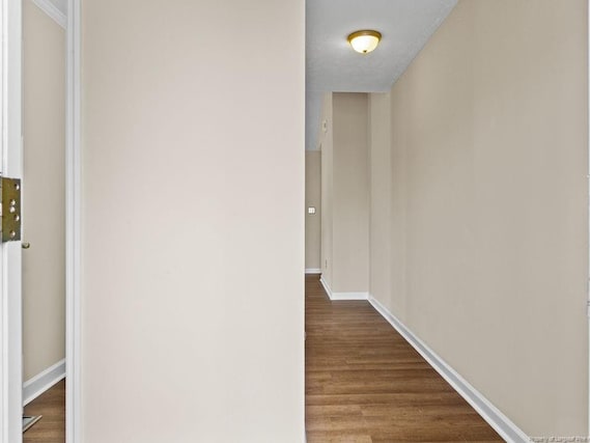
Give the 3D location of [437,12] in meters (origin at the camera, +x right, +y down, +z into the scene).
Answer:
(0.95, -1.39, 2.57)

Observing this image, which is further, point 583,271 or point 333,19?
point 333,19

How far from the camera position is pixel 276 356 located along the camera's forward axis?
148cm

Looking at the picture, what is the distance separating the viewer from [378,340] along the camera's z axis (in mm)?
3432

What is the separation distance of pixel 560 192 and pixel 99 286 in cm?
181

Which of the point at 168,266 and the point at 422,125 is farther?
the point at 422,125

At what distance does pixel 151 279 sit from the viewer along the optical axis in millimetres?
1464

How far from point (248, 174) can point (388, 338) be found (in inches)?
101

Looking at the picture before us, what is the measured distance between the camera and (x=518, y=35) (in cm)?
179

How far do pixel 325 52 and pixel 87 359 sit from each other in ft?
9.15

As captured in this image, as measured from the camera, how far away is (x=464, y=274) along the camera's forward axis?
2399 millimetres

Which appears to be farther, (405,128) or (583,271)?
(405,128)

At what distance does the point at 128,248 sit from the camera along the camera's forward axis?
146 cm

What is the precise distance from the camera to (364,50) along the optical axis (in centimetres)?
294

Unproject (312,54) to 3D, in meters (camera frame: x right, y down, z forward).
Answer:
(0.15, -1.40, 3.27)

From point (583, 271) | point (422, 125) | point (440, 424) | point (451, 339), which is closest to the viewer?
point (583, 271)

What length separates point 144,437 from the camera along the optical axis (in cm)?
146

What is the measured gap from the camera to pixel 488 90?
207 centimetres

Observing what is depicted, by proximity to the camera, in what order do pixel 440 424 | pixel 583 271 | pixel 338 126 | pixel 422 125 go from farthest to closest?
pixel 338 126
pixel 422 125
pixel 440 424
pixel 583 271

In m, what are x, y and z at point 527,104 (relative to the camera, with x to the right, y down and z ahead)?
(1.06, -0.53, 1.74)

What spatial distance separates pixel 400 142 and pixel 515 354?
2395 mm

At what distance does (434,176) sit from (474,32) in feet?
3.30

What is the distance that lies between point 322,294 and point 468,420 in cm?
365
